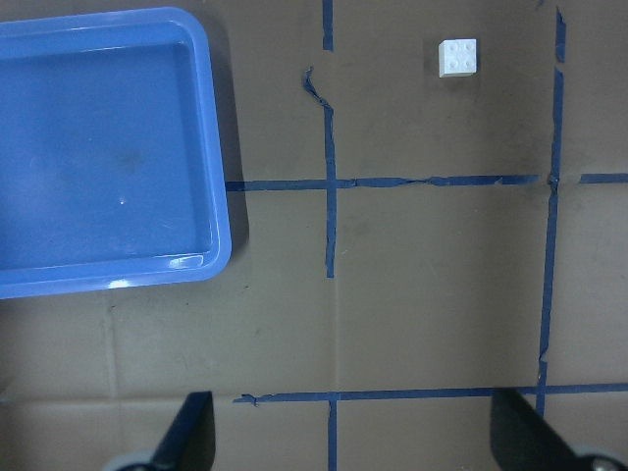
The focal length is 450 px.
Prompt: The gripper tips — how far from the white block located at <456, 53> (m)? Just the number.
Response: 0.386

